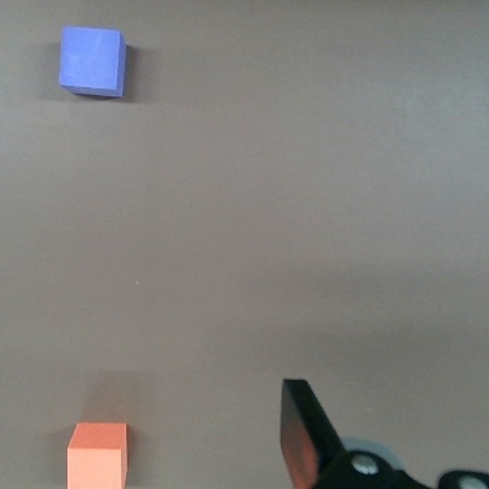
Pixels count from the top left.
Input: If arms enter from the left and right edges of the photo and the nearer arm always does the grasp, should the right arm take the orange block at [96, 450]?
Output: no
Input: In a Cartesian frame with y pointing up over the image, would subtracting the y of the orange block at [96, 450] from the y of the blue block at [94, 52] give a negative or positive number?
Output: positive
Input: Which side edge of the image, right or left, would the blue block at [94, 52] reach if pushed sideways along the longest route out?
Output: right
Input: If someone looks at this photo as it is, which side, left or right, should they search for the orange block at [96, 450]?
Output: left
